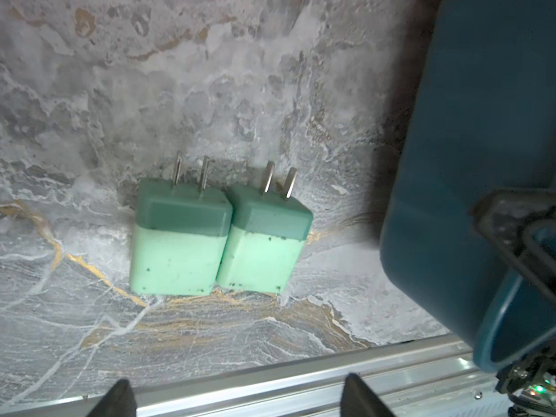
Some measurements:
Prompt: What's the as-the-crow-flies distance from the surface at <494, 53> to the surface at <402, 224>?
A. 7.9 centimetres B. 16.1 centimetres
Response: A

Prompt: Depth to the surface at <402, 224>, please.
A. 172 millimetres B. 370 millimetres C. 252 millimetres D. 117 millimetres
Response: A

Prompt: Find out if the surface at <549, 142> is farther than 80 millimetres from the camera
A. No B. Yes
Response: B

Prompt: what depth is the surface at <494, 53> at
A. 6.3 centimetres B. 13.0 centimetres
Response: B

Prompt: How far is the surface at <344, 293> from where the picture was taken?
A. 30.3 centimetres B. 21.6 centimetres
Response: B

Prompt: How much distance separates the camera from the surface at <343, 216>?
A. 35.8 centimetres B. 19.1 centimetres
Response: B

